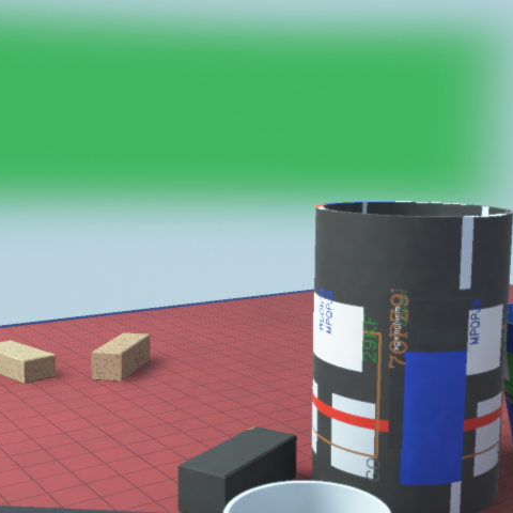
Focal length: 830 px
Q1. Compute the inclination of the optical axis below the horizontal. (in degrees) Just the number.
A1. 8

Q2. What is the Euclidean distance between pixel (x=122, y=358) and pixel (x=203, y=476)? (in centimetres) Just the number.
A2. 21.1

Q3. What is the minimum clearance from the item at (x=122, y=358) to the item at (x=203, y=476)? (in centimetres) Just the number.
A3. 16.7

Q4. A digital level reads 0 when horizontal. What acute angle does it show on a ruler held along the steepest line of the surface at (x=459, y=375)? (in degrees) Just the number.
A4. 90

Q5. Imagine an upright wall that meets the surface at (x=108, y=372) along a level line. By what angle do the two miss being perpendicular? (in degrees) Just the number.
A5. 90

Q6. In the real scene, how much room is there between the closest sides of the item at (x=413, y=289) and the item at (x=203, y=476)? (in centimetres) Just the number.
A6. 0.7

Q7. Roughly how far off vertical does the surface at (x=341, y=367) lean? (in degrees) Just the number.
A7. 0

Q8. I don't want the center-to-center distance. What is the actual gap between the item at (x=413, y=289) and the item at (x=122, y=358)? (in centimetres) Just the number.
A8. 18.0

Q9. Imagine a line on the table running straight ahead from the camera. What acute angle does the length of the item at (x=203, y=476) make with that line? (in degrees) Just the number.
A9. 33

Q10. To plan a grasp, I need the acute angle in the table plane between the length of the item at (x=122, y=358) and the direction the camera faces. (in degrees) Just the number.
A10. 12

